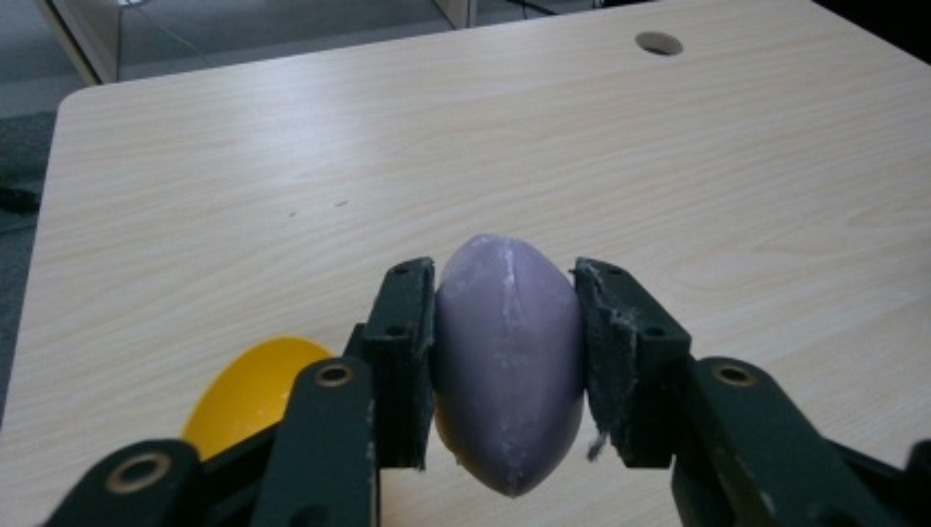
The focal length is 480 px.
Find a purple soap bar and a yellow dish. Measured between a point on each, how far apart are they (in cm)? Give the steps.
Purple soap bar: pixel (508, 359), depth ≈ 8.2 cm
Yellow dish: pixel (244, 400), depth ≈ 19.4 cm
Gap across the image ≈ 10.5 cm
Depth gap = 19.4 − 8.2 = 11.2 cm
Total distance = √(gap across the image² + depth gap²) = √(10.5² + 11.2²) = 15.4 cm
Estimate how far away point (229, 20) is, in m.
1.64
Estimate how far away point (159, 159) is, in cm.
34.9
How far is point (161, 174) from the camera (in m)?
0.34
